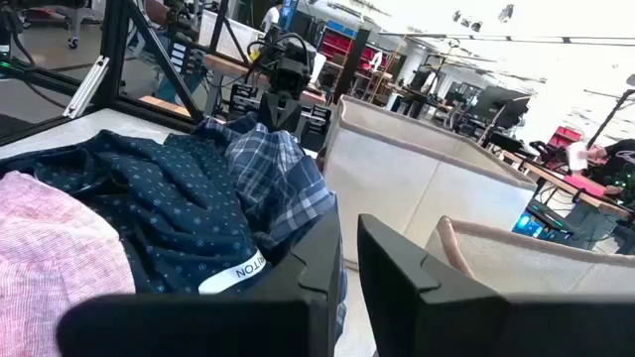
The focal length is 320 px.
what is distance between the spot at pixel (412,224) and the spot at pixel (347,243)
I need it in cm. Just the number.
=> 10.0
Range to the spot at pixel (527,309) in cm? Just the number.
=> 3.4
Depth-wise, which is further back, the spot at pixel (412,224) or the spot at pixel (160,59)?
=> spot at pixel (160,59)
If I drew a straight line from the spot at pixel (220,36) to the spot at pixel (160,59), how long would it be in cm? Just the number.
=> 225.1
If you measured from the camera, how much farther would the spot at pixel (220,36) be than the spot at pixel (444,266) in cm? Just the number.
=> 266.4
